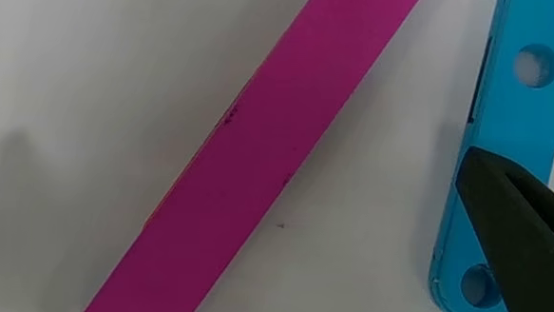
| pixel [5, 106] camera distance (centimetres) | 13.7 |
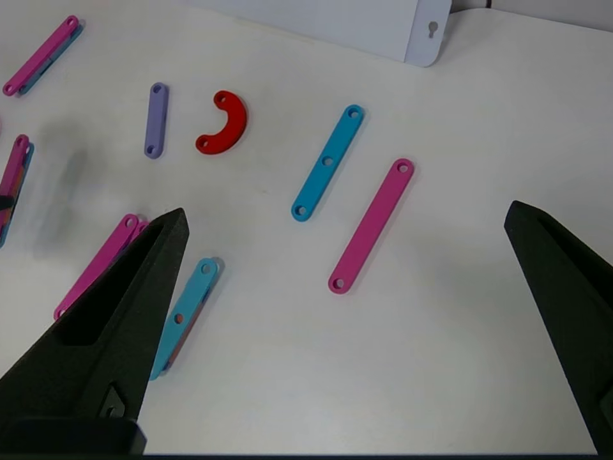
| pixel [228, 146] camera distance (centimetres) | 41.6 |
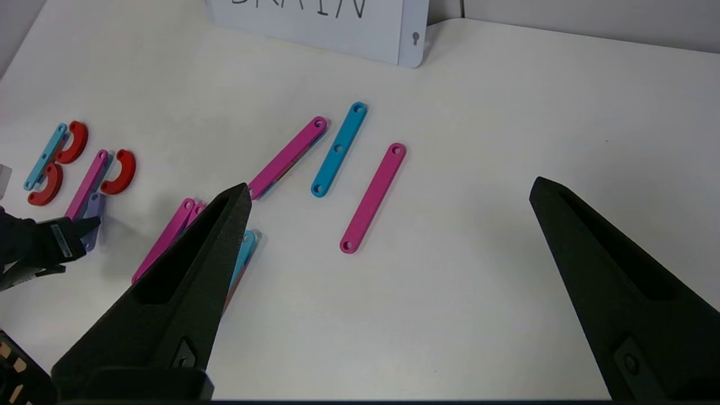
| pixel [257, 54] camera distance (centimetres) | 49.9 |
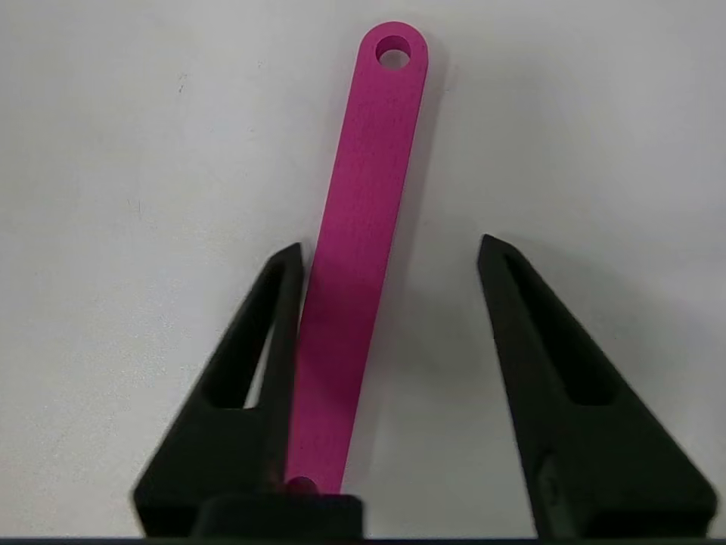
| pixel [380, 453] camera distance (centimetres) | 12.5 |
